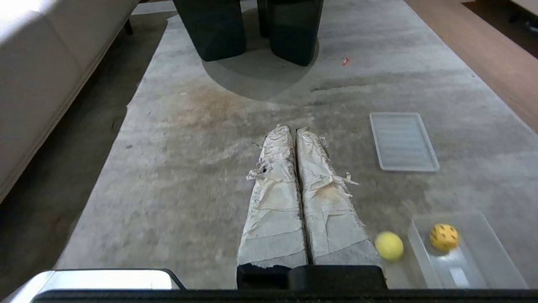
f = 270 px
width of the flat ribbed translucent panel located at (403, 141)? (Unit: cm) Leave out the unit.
18.7
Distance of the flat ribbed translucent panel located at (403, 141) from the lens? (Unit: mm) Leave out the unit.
943
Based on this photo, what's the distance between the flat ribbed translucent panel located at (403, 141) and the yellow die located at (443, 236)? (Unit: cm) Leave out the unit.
37.5
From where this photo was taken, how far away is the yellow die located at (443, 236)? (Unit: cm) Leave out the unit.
66.6
